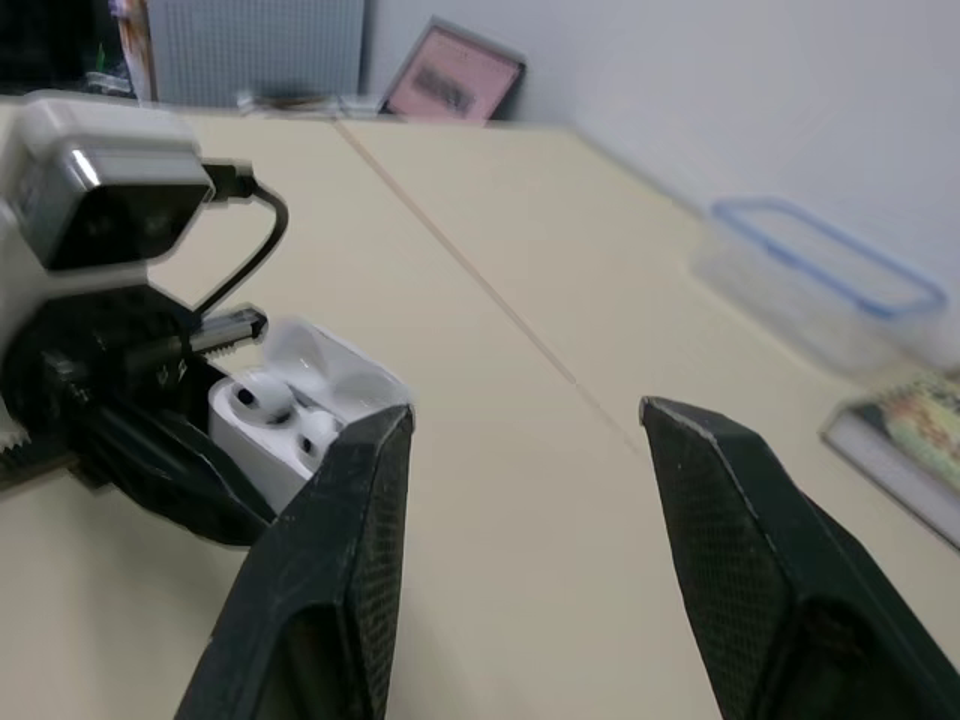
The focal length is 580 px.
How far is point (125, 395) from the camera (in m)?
0.171
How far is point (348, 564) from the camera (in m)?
0.061
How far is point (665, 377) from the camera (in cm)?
45.0
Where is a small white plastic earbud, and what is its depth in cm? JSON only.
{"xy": [261, 398], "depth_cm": 15.7}
